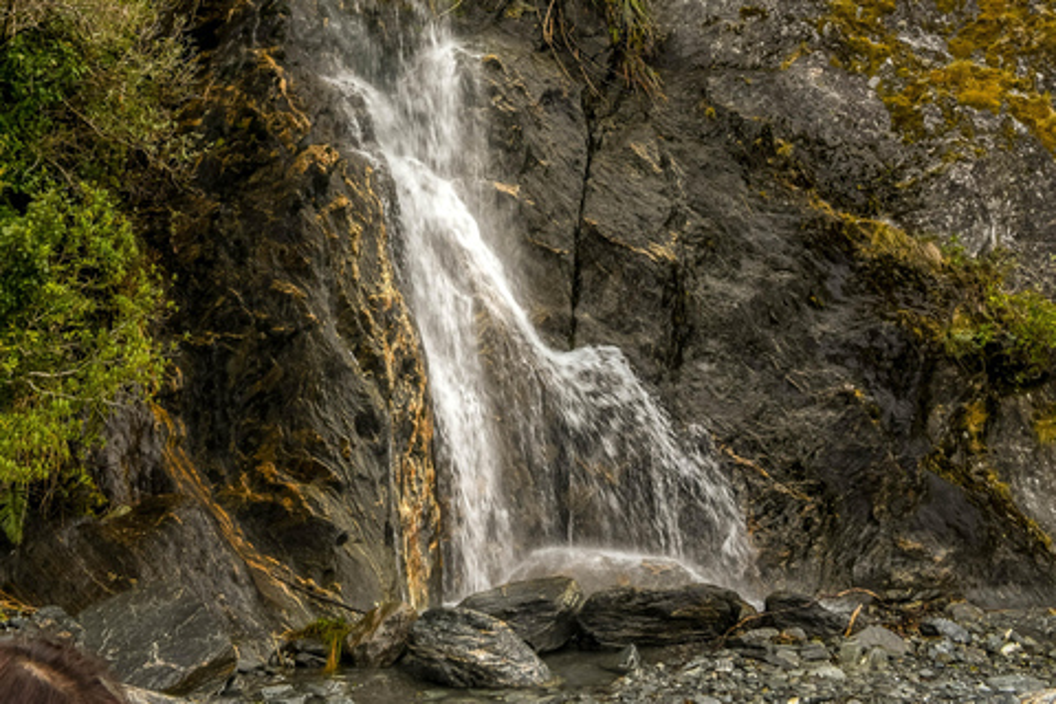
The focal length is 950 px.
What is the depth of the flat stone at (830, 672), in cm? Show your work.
Edge pixels: (811, 671), (846, 677)
Real size: about 29.0 cm
Size in pixels = sqrt((846 - 811)^2 + (677 - 671)^2) = 36 px
Distance = focal length * real size / size in pixels = 950 * 29.0 / 36 = 765.3 cm
